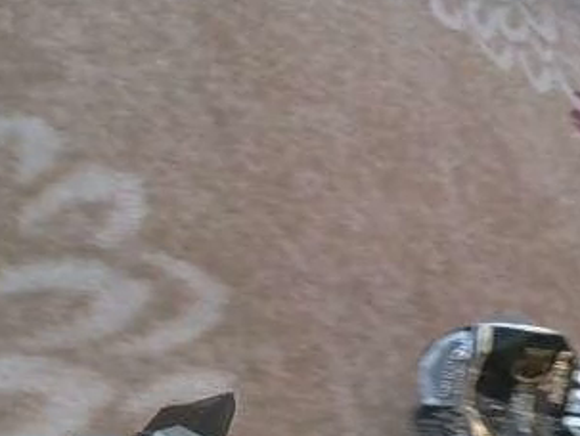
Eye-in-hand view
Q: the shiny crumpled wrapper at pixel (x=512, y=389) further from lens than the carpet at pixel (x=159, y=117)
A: nope
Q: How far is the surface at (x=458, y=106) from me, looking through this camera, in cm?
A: 50 centimeters
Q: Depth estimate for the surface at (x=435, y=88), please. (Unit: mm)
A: 505 millimeters
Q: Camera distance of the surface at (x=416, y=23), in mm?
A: 555 millimeters
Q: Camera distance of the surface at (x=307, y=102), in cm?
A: 43 centimeters
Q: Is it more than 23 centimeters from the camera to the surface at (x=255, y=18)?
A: yep
